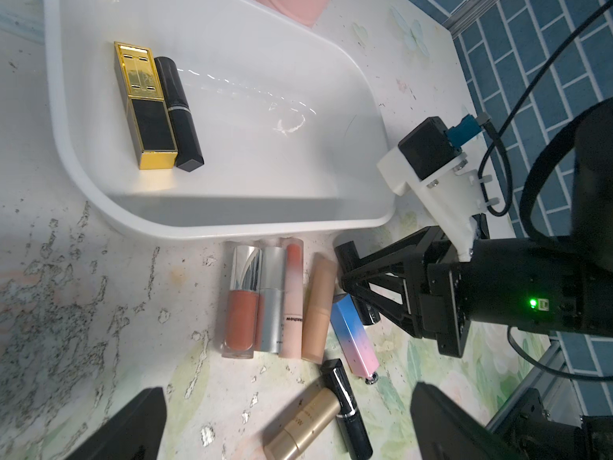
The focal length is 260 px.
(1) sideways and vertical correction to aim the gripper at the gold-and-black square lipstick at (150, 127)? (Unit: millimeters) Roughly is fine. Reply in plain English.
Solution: It needs 90 mm to the left and 71 mm up.
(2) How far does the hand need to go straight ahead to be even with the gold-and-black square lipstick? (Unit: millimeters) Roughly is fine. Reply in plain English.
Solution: Estimated 124 mm.
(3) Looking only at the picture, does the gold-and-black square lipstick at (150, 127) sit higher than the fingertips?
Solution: Yes.
